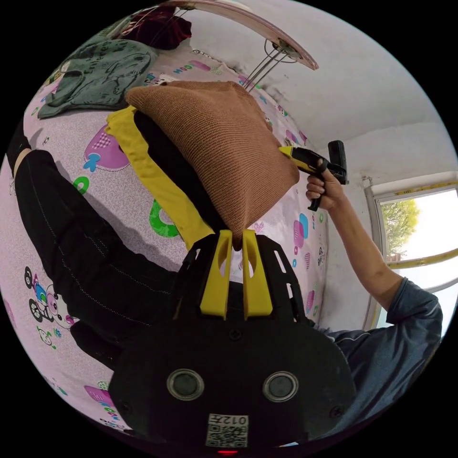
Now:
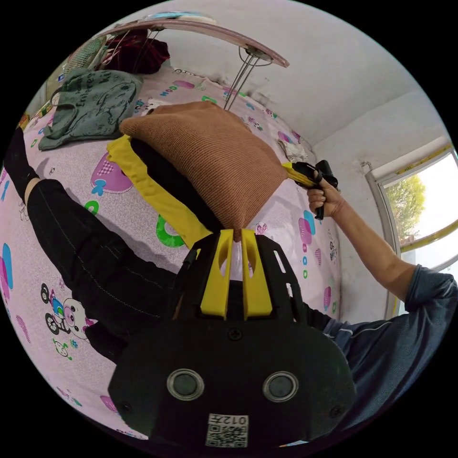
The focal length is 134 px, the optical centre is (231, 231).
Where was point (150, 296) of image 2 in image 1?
[143, 301]
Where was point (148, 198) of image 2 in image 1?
[144, 180]
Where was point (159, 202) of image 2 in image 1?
[157, 187]
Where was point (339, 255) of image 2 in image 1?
[327, 261]
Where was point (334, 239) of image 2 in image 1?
[323, 245]
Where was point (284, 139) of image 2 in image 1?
[291, 138]
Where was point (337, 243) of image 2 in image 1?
[326, 249]
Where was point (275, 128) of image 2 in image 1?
[285, 126]
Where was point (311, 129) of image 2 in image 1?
[319, 133]
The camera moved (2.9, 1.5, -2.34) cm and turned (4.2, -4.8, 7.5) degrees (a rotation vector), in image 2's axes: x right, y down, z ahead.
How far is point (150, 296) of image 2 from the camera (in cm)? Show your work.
Match in image 1: (143, 301)
Lens distortion: too large to triangulate
Depth by eye ≈ 14.9 cm
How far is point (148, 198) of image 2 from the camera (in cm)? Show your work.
Match in image 1: (144, 180)
Lens distortion: too large to triangulate
Depth by eye ≈ 31.0 cm
